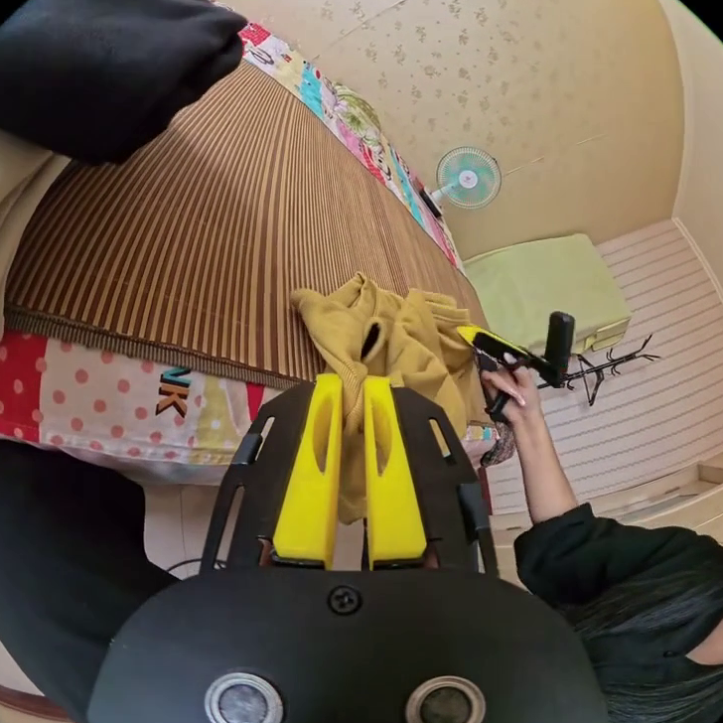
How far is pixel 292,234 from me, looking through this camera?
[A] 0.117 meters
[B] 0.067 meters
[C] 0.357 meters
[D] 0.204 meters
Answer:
[C] 0.357 meters
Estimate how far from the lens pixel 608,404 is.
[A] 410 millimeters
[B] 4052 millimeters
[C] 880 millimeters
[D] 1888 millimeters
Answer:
[D] 1888 millimeters
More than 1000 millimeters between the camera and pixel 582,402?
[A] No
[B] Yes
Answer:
[B] Yes
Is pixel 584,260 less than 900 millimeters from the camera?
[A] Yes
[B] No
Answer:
[B] No
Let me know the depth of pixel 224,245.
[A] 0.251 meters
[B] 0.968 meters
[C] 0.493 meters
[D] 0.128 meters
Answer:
[A] 0.251 meters
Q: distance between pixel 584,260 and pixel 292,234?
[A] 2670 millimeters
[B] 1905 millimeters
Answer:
[A] 2670 millimeters
